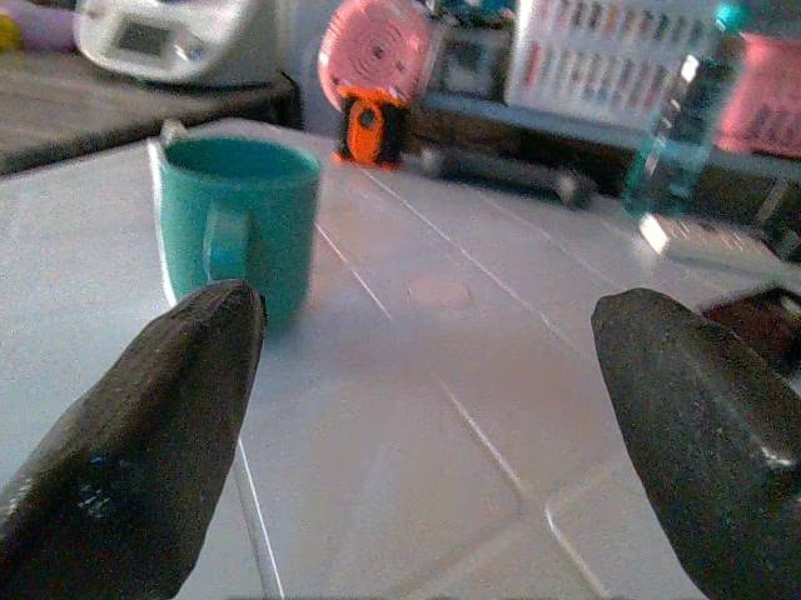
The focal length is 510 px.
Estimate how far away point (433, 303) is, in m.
0.334
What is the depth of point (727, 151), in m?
0.579
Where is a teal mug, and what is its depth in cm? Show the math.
Pixel: (234, 199)
Edge pixels: (157, 223), (312, 240)
Apparent size = √((312 - 157)² + (240 - 223)²) = 156 px
Actual size ≈ 7.1 cm
Distance from the camera = focal length × actual size / apparent size = 510 × 7.1 / 156 = 23.2 cm
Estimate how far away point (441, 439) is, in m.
0.230
